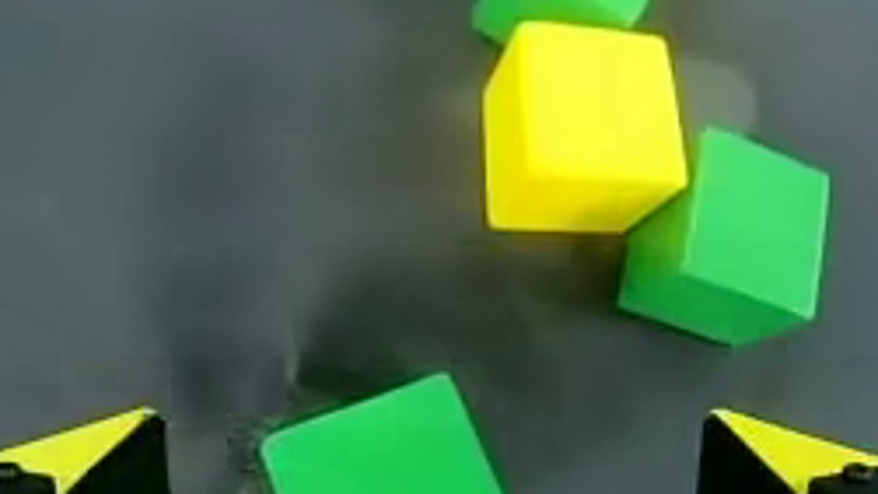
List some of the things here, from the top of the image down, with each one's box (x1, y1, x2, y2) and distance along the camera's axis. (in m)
yellow cube: [483, 21, 689, 231]; 0.121 m
green cube: [619, 130, 829, 347]; 0.118 m

